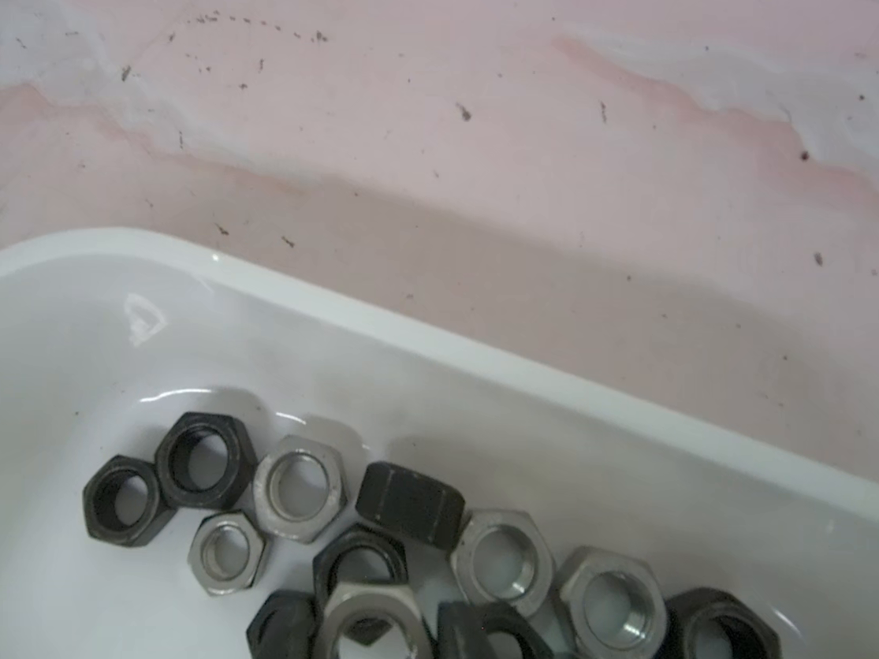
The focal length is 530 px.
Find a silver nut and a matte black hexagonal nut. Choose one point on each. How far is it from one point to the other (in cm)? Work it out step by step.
Silver nut: at (487, 524), depth ≈ 13.4 cm
Matte black hexagonal nut: at (119, 530), depth ≈ 13.9 cm
Difference across the image ≈ 9.5 cm
Depth difference = 13.9 − 13.4 = 0.5 cm
Total distance = √(difference across the image² + depth difference²) = √(9.5² + 0.5²) = 9.5 cm
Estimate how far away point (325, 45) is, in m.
0.202
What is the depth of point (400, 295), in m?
0.169
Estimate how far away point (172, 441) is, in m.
0.141
